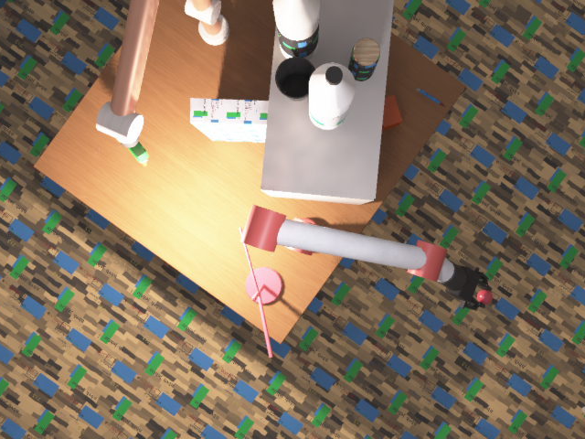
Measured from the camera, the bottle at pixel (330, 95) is 96 cm away.
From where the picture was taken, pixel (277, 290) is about 157 cm away.
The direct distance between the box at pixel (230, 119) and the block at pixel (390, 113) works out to 48 cm.
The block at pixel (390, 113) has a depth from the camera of 150 cm.
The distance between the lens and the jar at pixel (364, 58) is 109 cm.
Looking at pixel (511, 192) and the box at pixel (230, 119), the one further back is pixel (511, 192).
